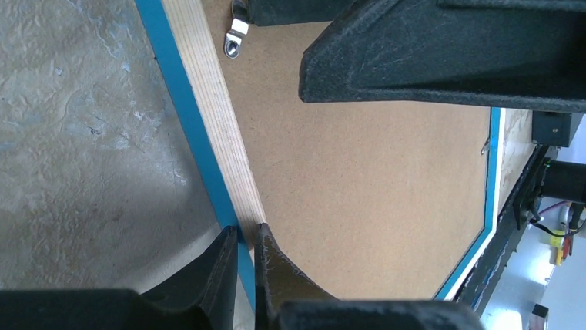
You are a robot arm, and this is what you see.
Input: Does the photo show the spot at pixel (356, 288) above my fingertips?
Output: no
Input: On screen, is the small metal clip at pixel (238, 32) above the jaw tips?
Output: yes
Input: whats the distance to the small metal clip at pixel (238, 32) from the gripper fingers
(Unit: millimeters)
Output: about 84 mm
